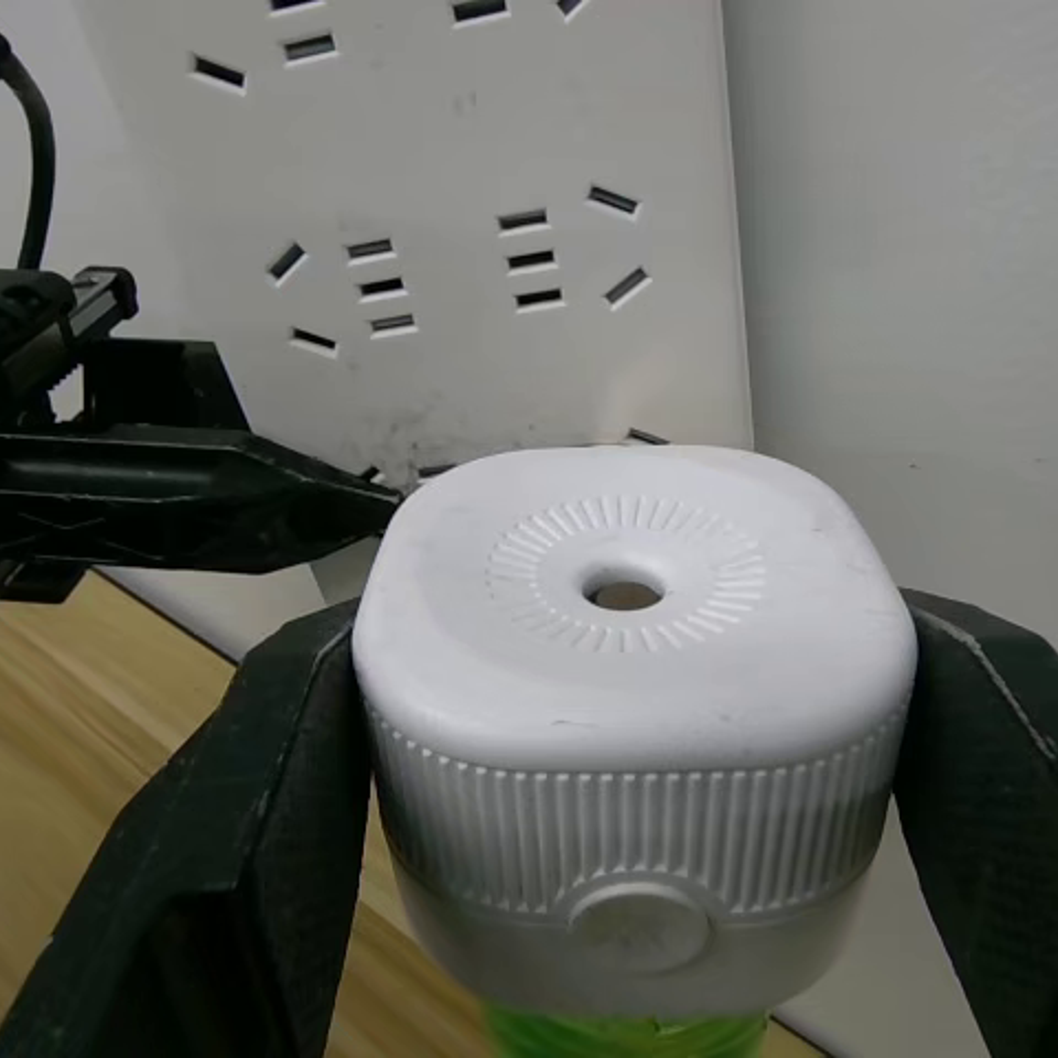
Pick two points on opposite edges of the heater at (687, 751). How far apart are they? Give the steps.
Real span: about 4.8 cm
Endpoints: (373, 751), (898, 751)
Span in pixels = 898 - 373 = 525 px
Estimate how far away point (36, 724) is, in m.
0.442
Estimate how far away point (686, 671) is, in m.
0.075
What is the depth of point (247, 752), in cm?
6.7
